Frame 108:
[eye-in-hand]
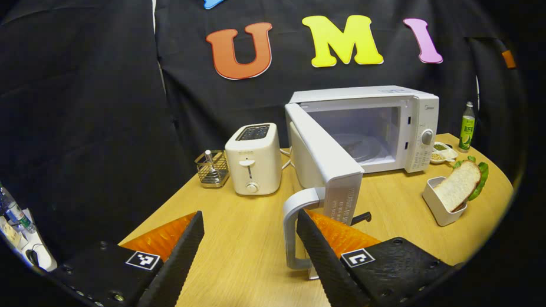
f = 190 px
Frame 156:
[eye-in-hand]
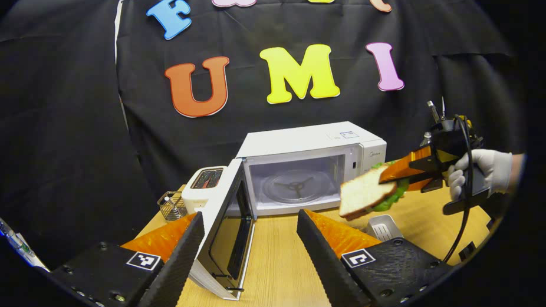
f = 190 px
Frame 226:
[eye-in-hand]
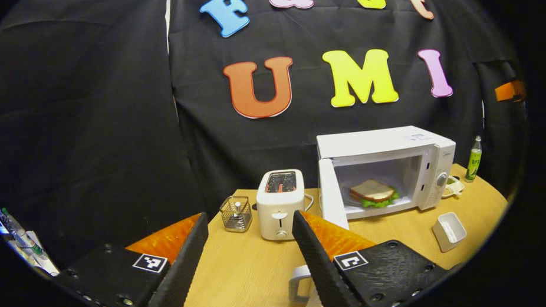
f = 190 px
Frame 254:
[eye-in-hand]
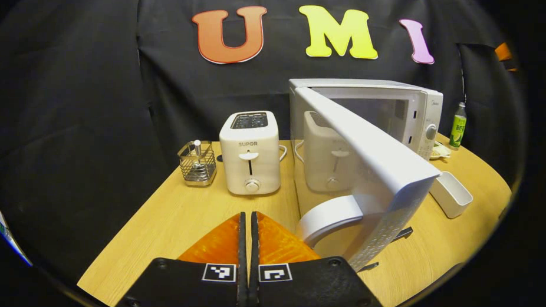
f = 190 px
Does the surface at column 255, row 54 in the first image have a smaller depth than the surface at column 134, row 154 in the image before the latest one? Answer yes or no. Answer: No
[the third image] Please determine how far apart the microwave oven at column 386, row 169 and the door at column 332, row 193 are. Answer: 0.442 m
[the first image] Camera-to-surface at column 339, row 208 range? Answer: 0.141 m
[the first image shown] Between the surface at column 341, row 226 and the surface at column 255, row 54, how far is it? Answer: 0.786 m
